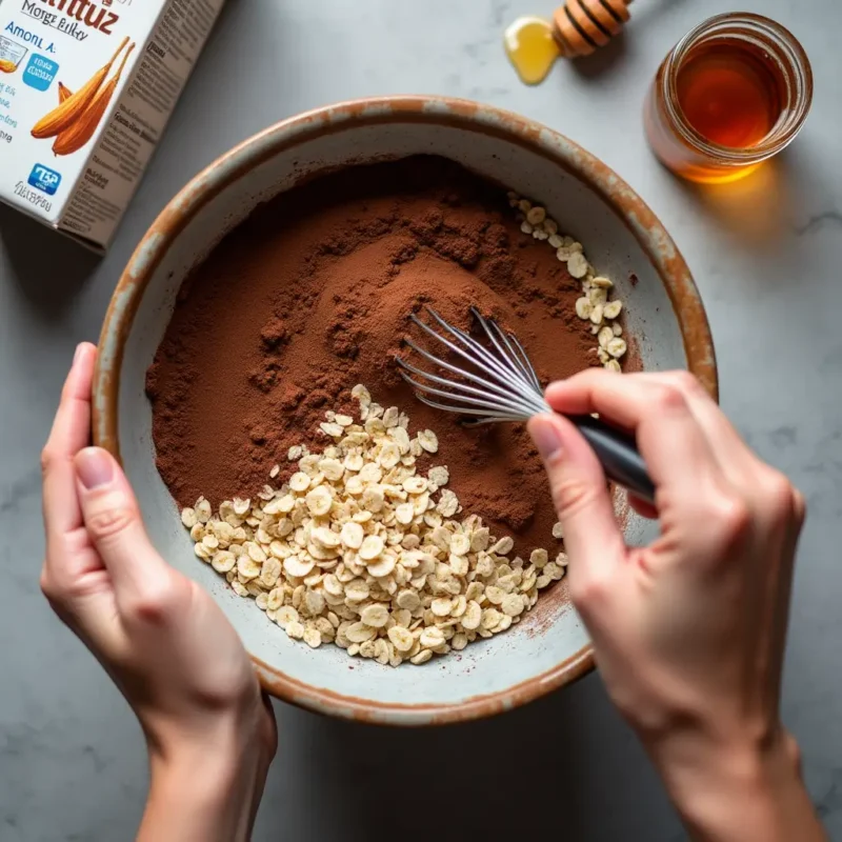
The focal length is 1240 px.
Can you estimate how wide the ceramic mixing bowl actually is? A rough figure will do.
26 cm wide.
Set the gripper width for the rustic bowl rim at x=371, y=117: how wide is it? A rough figure will do.
Close to 26 cm.
How far does the camera sit from the glass honey jar? A rough figure will do.
59 cm, roughly.
What would you say the width of the glass honey jar is? A rough figure will do.
Around 7 cm, I'd say.
The pile of oats at x=371, y=546 — how long is it? A rough figure will do.
I make the pile of oats at x=371, y=546 about 16 cm.
Width across the mound of cocoa powder, please. A rough figure will do.
roughly 19 cm
What is the distance between the glass honey jar at x=728, y=97 and the pile of oats at x=371, y=546, measured point to point? A rough figure will do.
I get 27 cm.
